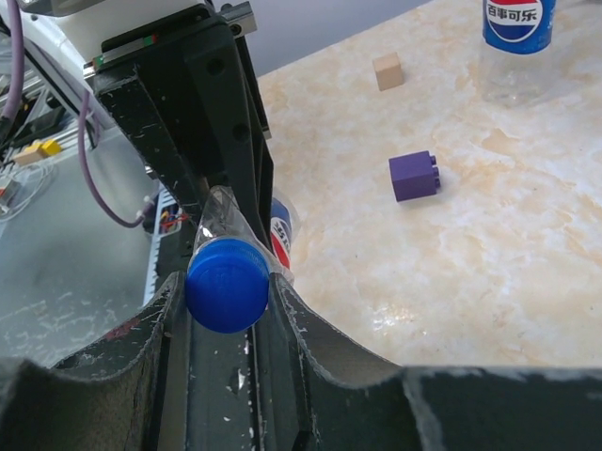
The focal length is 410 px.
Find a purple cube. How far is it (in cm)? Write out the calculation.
Location: (415, 171)
Edges: (391, 180), (437, 171)
Span in pixels = √((437 − 391)² + (180 − 171)²) = 47 px
Actual span ≈ 4.2 cm
Depth = focal length × actual span / span in pixels = 410 × 4.2 / 47 = 36.6 cm
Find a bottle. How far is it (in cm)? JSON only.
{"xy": [516, 75], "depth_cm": 39.7}
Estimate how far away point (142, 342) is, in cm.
8.5
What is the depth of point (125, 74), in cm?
16.5
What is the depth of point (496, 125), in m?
0.418
